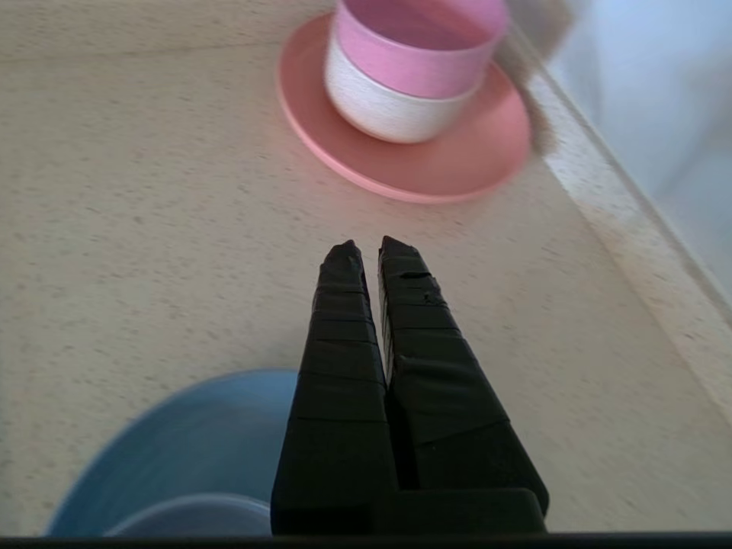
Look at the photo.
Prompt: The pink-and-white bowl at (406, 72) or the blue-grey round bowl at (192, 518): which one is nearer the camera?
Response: The blue-grey round bowl

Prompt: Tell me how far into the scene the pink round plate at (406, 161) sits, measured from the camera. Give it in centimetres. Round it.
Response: 37 centimetres

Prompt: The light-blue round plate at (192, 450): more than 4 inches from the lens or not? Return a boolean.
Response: True

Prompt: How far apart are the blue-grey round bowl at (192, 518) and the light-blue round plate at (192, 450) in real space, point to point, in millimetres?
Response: 47 millimetres

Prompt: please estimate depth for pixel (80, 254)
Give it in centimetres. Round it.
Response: 27 centimetres

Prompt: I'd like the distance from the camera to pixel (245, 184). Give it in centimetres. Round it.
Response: 32 centimetres

